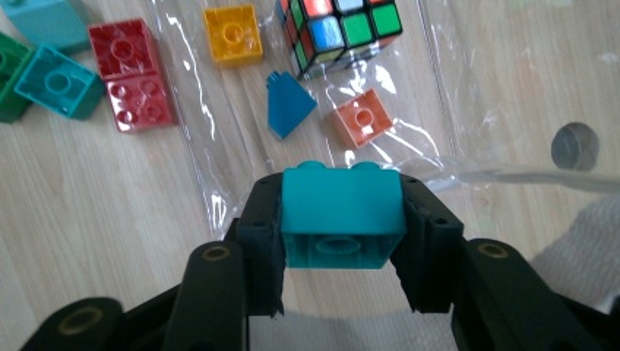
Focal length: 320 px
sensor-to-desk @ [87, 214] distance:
21.0 cm
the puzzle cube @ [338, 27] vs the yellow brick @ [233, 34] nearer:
the puzzle cube
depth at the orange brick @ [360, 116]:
21.8 cm
